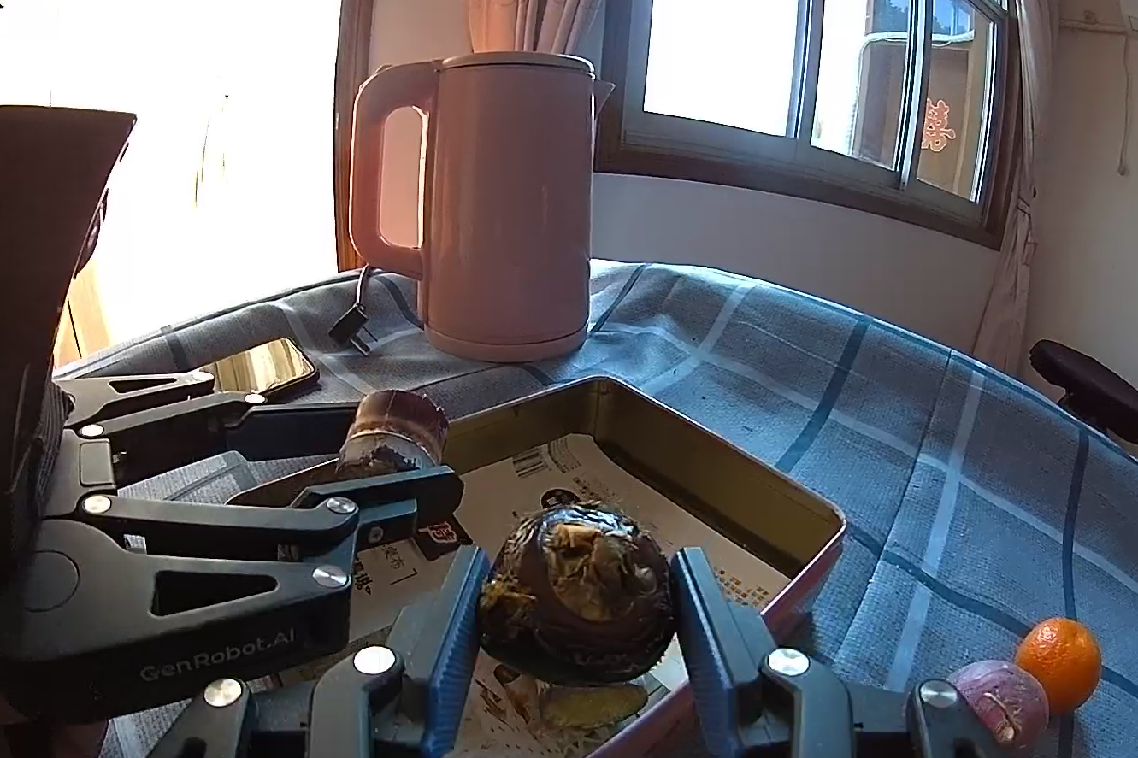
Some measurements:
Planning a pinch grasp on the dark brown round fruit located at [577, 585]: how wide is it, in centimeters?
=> Looks like 3.9 cm.
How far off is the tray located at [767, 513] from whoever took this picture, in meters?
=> It's roughly 0.218 m from the lens.
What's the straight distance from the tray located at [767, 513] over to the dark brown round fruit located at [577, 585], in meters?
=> I'd say 0.143 m.
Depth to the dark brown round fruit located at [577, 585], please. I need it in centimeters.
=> 10.1 cm or so.
